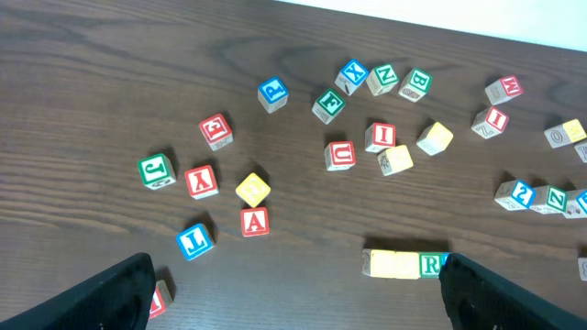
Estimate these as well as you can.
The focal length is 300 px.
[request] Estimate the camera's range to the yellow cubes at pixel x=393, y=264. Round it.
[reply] about 0.35 meters
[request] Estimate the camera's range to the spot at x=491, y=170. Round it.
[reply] about 0.43 meters
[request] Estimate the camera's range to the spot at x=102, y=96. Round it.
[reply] about 0.38 meters
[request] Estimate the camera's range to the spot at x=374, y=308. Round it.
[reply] about 0.36 meters
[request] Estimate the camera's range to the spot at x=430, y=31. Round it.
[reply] about 0.47 meters
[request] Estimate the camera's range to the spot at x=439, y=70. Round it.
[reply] about 0.46 meters
